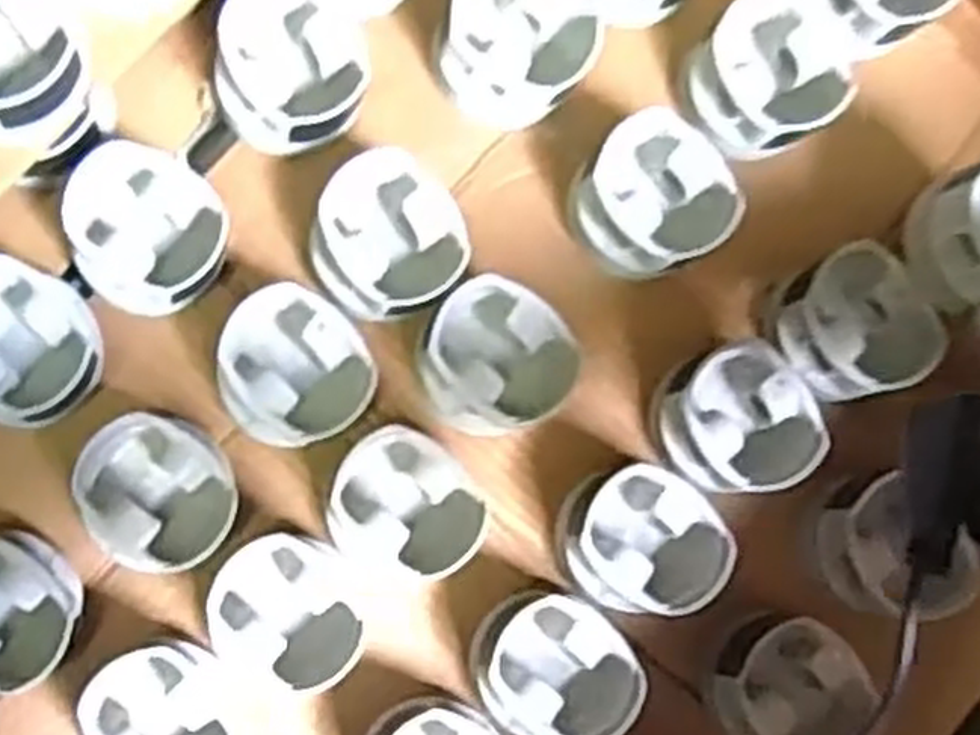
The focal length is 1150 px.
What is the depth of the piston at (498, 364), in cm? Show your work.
Opposite edges: (417, 354), (581, 354)
Real size ≈ 8.3 cm
Size in the image = 581 - 417 = 164 px
Distance from the camera = focal length × real size / size in the image = 1150 × 8.3 / 164 = 58.2 cm
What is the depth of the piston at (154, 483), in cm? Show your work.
Opposite edges: (70, 493), (239, 493)
Real size ≈ 8.3 cm
Size in the image = 239 - 70 = 169 px
Distance from the camera = focal length × real size / size in the image = 1150 × 8.3 / 169 = 56.5 cm
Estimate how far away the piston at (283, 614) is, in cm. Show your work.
Opposite edges: (285, 532), (286, 690)
Real size ≈ 7.9 cm
Size in the image = √((286 - 285)² + (690 - 532)²) = 158 px
Distance from the camera = focal length × real size / size in the image = 1150 × 7.9 / 158 = 57.5 cm
